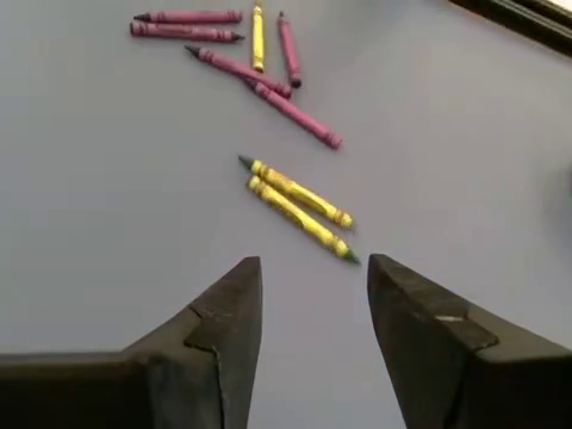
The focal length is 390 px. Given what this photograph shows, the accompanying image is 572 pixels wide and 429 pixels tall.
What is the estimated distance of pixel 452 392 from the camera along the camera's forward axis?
6.5 cm

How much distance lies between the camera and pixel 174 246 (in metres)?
0.22

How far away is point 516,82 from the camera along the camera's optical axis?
1.407 feet

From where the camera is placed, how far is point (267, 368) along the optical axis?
0.689 ft

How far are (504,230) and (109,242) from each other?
0.963ft

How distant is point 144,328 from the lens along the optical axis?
0.20 m

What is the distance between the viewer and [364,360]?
0.23 meters

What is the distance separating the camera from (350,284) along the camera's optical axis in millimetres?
250

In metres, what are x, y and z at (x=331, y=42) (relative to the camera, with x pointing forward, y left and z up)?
(0.359, -0.042, 0.159)

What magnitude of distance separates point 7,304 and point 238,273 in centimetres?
15.6

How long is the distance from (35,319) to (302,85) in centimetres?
24.9

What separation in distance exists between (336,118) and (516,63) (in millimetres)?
278

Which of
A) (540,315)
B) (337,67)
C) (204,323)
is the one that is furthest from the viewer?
(337,67)

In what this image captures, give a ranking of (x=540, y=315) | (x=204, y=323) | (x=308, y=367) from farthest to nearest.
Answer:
(x=540, y=315)
(x=308, y=367)
(x=204, y=323)

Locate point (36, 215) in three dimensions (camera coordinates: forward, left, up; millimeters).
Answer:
(207, 137, 0)

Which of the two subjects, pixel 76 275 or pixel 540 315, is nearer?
pixel 76 275

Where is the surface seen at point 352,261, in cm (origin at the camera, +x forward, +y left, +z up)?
(25.8, -4.3, -3.1)

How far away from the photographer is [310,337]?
0.741ft

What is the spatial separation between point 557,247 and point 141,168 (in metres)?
0.33

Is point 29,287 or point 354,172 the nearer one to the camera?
point 29,287

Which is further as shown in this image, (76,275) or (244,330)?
(76,275)

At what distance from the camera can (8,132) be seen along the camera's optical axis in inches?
8.77

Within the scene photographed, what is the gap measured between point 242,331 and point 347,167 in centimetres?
23.0
